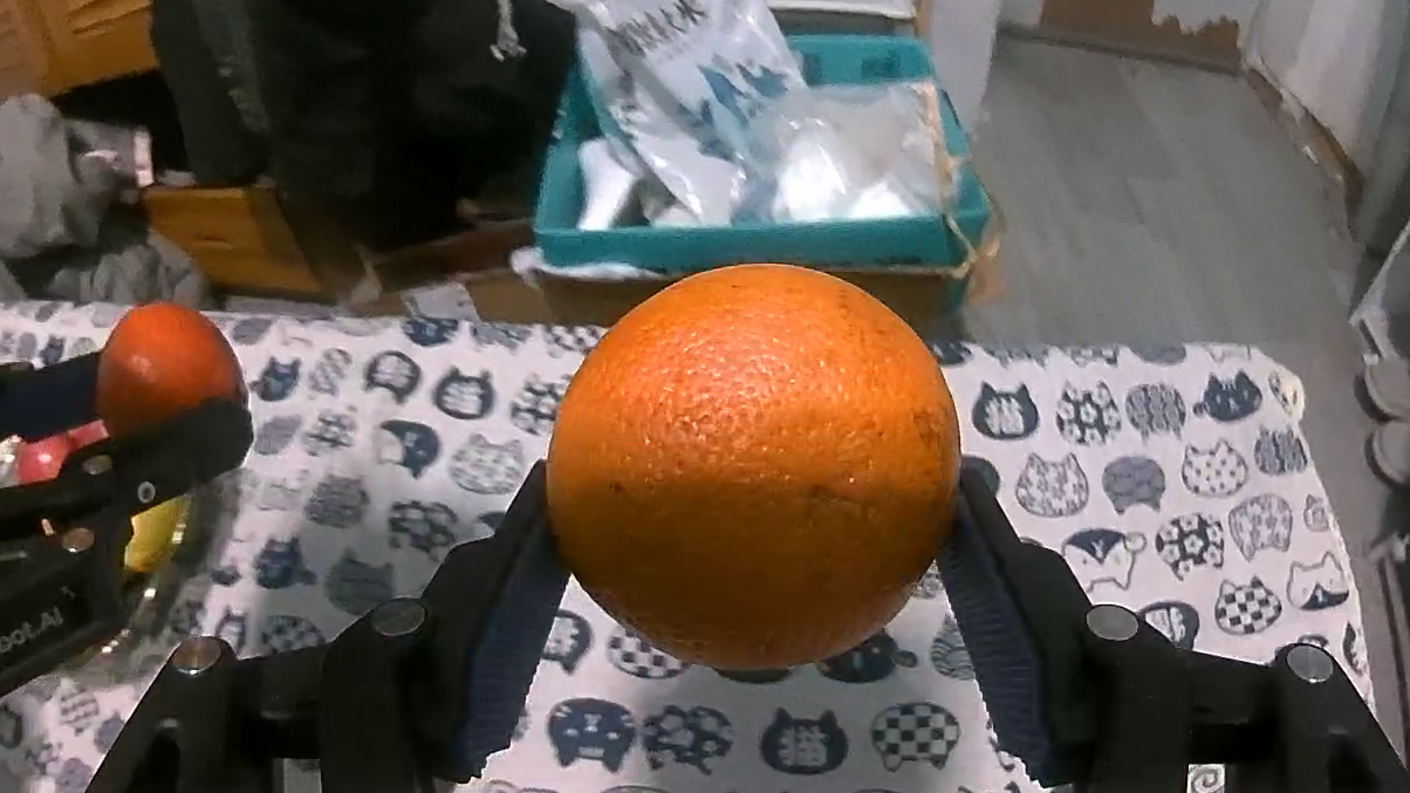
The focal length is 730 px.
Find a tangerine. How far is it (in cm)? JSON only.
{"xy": [757, 448], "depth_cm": 8.9}
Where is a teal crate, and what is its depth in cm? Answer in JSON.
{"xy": [834, 61], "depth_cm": 70.3}
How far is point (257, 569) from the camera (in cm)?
30.4
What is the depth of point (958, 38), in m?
1.064
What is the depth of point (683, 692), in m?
0.298
